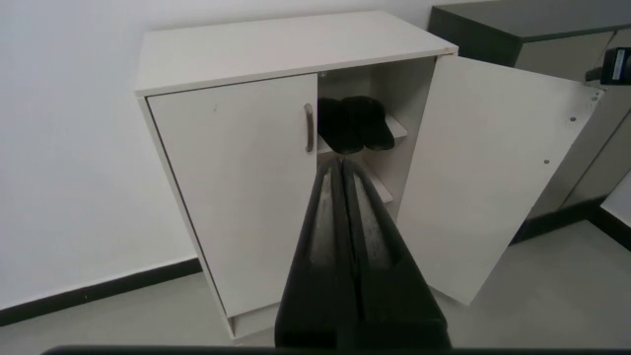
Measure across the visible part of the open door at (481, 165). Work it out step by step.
Physical size ≈ 27.2 cm
Endpoints: (420, 126), (535, 200)
Apparent size = √((535 - 420)² + (200 - 126)²) = 137 px
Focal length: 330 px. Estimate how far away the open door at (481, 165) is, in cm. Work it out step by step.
Distance = focal length · physical size / apparent size = 330 · 27.2 / 137 = 65.5 cm
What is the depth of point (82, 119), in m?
0.718
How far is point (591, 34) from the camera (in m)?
0.677
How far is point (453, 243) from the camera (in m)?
0.826
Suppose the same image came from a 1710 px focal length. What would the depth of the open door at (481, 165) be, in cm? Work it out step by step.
Distance = focal length · physical size / apparent size = 1710 · 27.2 / 137 = 339.5 cm
